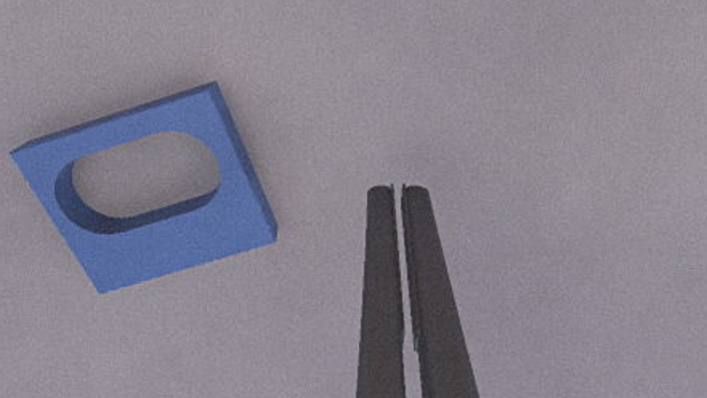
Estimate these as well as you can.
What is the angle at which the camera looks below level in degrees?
62°
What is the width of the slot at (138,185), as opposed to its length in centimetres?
2.9 centimeters
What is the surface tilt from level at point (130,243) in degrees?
0°
